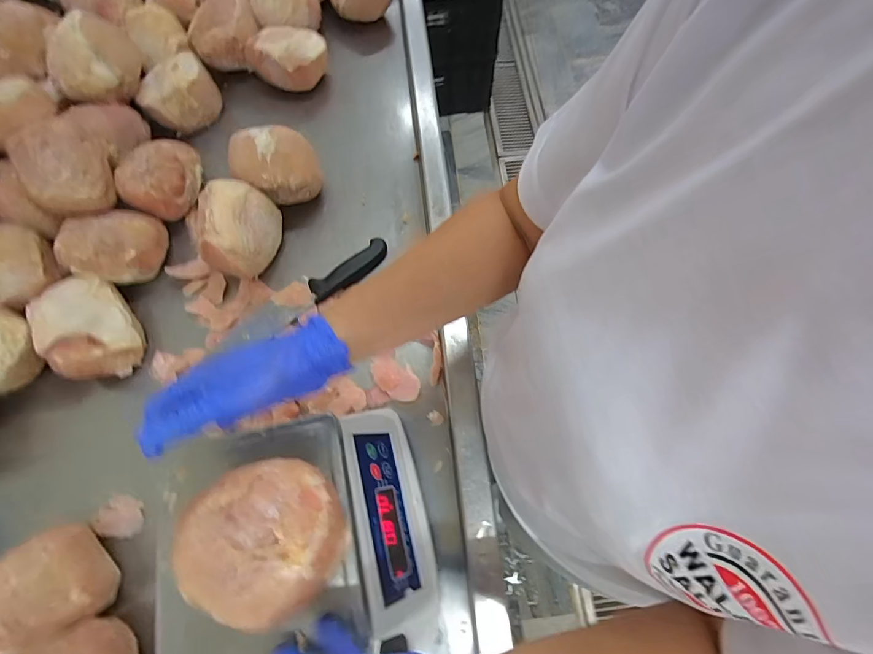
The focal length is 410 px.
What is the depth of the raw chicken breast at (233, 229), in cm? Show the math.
Endpoints: (239, 180), (239, 279)
Actual size: about 14.5 cm
Size in the image = 279 - 180 = 99 px
Distance from the camera = focal length * actual size / size in the image = 410 * 14.5 / 99 = 60.1 cm
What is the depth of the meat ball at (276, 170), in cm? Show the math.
Endpoints: (228, 164), (320, 164)
Actual size: about 14.2 cm
Size in the image = 320 - 228 = 92 px
Distance from the camera = focal length * actual size / size in the image = 410 * 14.2 / 92 = 63.3 cm
